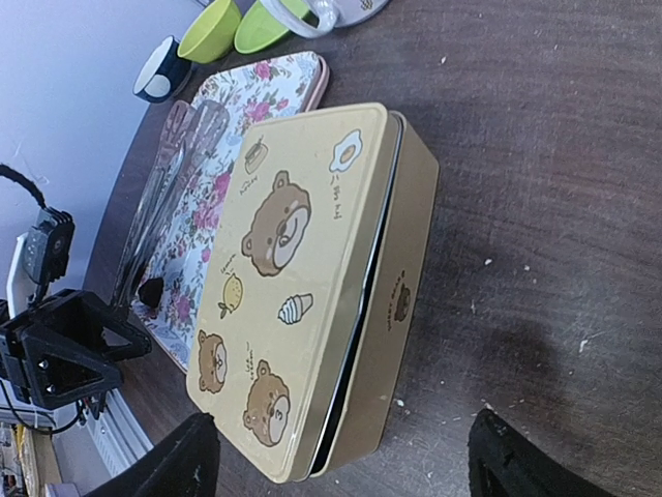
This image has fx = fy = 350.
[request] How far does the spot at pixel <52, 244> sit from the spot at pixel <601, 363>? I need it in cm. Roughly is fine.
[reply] 34 centimetres.
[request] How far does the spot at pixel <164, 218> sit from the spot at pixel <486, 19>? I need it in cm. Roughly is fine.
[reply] 36 centimetres.
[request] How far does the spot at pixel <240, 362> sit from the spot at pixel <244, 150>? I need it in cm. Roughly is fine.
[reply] 13 centimetres.
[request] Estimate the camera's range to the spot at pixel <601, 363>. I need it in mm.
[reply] 127 millimetres.
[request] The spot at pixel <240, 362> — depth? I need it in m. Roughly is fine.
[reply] 0.18 metres.
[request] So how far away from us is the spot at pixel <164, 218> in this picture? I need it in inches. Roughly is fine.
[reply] 14 inches.
